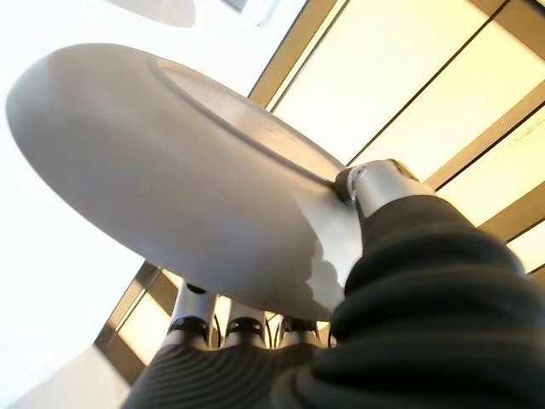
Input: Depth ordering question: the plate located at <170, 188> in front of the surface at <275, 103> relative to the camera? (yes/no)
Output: yes
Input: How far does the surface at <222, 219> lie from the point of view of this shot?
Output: roughly 8.0 cm
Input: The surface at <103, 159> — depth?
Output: roughly 7.6 cm
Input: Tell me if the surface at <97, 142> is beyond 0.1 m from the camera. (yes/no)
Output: no
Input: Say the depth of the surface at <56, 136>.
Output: roughly 7.7 cm
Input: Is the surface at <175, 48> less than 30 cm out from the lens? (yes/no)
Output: no
